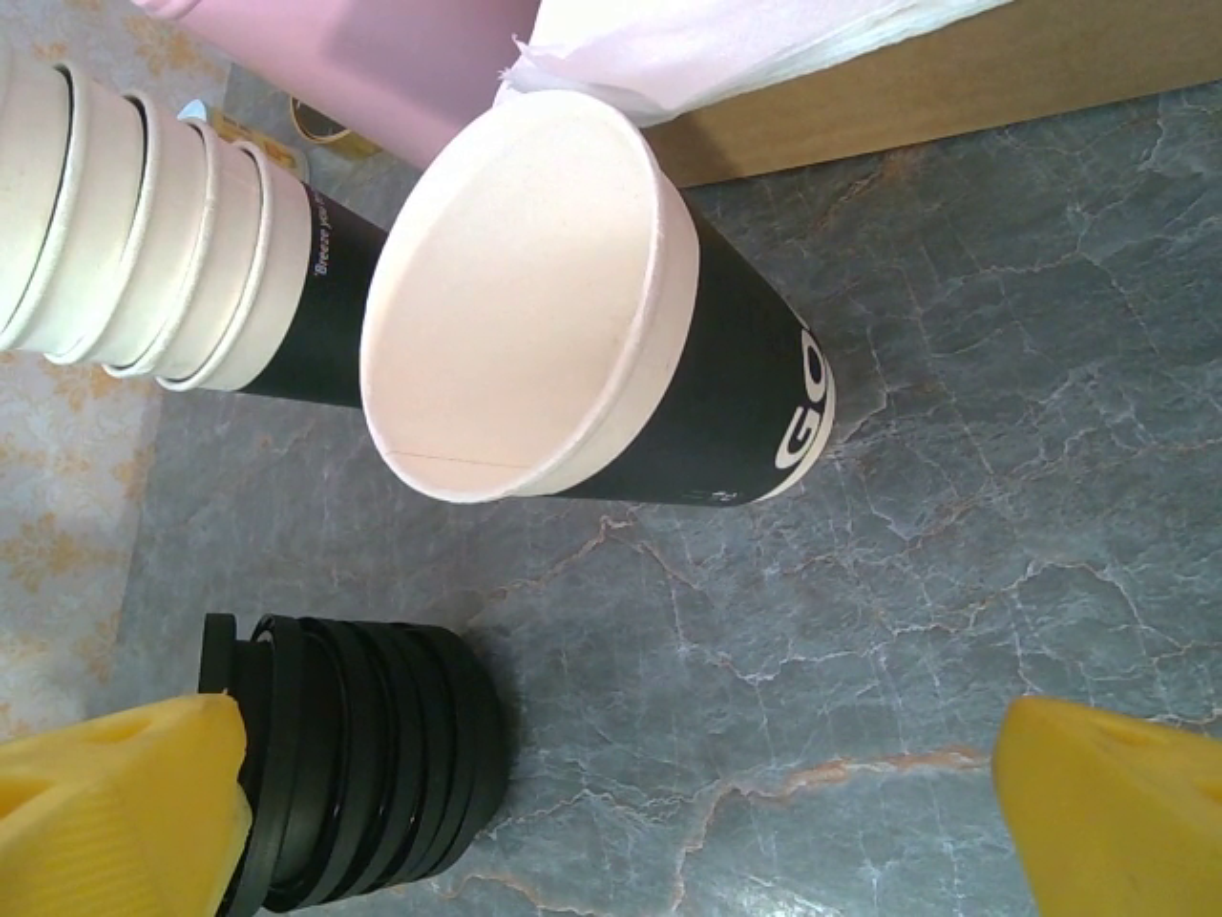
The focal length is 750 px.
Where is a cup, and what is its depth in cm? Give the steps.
Location: (100, 190)
Opposite edges: (51, 351), (107, 90)
Size in the image = √((107 - 51)² + (351 - 90)²) = 267 px
True size ≈ 7.5 cm
Distance = focal length × true size / size in the image = 750 × 7.5 / 267 = 21.1 cm
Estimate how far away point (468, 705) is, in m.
0.254
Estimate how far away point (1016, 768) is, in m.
0.089
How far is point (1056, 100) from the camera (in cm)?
18.6
